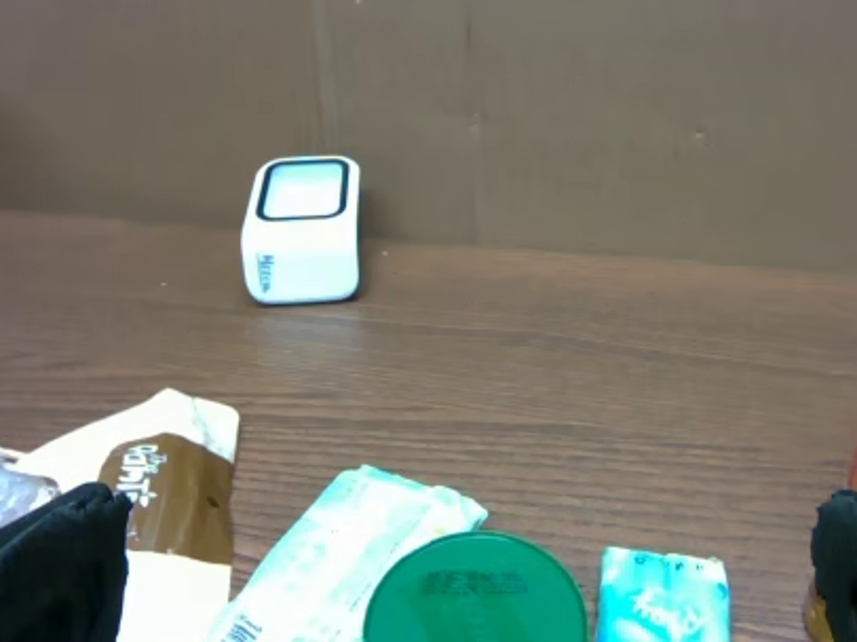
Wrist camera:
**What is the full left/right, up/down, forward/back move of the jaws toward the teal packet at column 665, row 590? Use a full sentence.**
The hand-frame displacement from the fingertips to the teal packet at column 665, row 590 is 7.0 cm right, 15.5 cm down and 12.1 cm forward.

